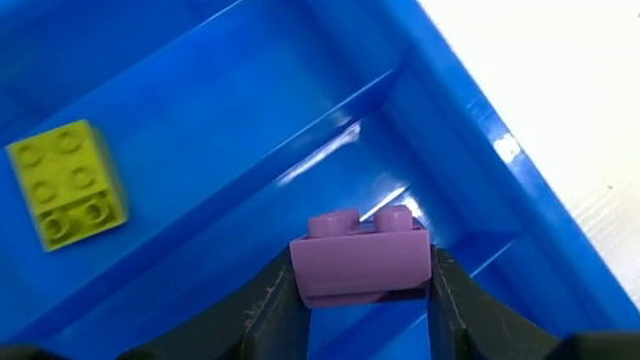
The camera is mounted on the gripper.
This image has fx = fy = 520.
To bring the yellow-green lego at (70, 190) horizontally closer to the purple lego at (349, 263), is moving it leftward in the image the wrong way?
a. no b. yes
b
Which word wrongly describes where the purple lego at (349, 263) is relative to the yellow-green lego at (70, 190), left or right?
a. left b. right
a
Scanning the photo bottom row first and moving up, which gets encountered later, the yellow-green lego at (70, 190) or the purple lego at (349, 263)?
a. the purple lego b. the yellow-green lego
b
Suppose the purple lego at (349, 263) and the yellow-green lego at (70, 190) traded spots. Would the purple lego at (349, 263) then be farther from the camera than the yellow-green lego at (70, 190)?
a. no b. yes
b
